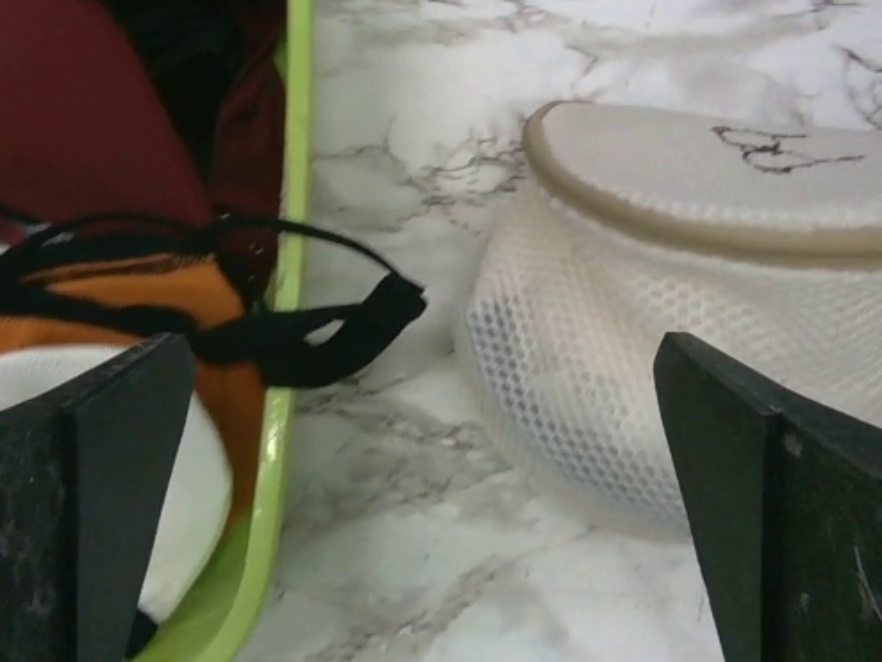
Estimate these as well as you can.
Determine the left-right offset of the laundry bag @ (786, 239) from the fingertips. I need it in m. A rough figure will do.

0.10 metres to the right.

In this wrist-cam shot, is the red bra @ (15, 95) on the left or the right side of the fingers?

Hmm, left.

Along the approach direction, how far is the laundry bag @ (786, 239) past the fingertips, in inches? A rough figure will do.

I'd say 2 inches.

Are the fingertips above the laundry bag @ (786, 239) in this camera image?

No.

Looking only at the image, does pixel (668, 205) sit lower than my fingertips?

No.

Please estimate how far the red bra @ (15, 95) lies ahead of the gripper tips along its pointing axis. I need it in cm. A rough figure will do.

Still 13 centimetres.

